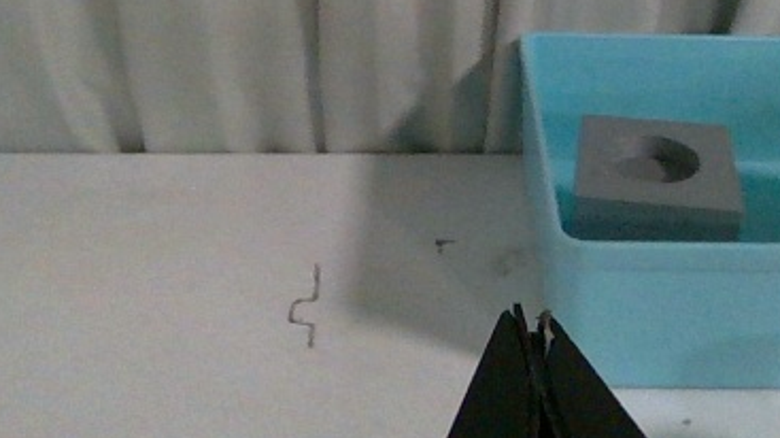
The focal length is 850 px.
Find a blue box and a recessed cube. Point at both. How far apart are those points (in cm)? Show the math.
Blue box: pixel (672, 334), depth ~ 41.9 cm
Recessed cube: pixel (653, 179), depth ~ 48.3 cm
Offset across the image ~ 7.4 cm
Depth offset = 48.3 - 41.9 = 6.4 cm
Distance = sqrt(offset across the image**2 + depth offset**2) = sqrt(7.4**2 + 6.4**2) = 9.8 cm
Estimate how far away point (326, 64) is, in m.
0.591
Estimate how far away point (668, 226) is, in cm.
45.1
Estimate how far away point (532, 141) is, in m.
0.511
